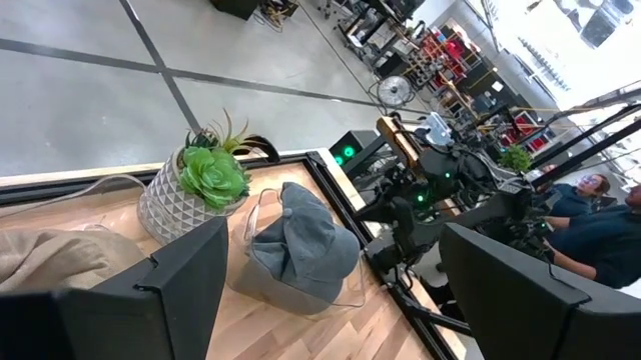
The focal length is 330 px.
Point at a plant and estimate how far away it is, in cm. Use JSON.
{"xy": [214, 178], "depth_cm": 46.9}
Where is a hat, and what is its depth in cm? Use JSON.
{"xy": [305, 249], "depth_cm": 54.9}
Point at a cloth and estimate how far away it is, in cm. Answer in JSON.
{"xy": [50, 258], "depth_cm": 32.4}
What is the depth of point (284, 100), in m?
3.109
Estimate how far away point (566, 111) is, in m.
4.439
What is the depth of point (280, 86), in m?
3.252
